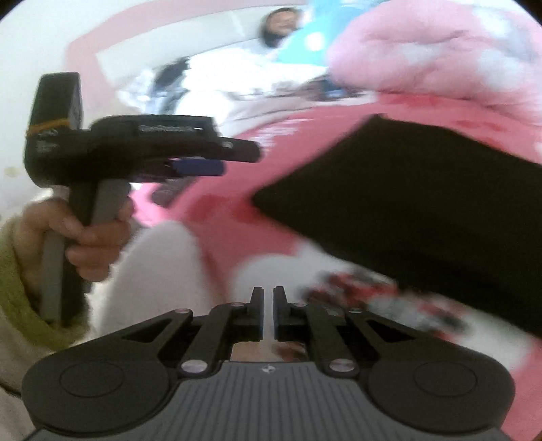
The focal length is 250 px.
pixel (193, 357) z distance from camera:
0.061 meters
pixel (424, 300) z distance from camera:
0.133 meters
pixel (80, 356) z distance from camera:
0.050 meters
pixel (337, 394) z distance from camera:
0.047 meters
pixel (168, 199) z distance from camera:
0.336 meters
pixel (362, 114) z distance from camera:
0.405 meters
